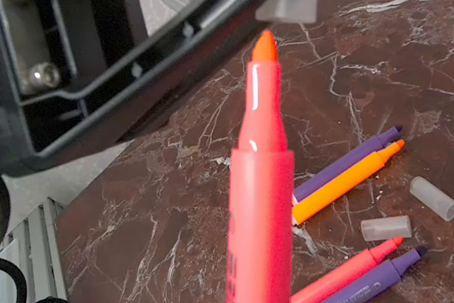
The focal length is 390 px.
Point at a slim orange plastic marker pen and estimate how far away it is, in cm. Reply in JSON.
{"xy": [260, 235], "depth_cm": 7.8}
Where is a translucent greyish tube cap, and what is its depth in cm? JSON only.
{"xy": [425, 192], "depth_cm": 30.6}
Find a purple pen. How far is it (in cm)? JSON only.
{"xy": [387, 273], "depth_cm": 28.1}
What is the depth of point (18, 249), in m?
0.59
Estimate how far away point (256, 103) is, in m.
0.08
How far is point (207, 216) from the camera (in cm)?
43.3
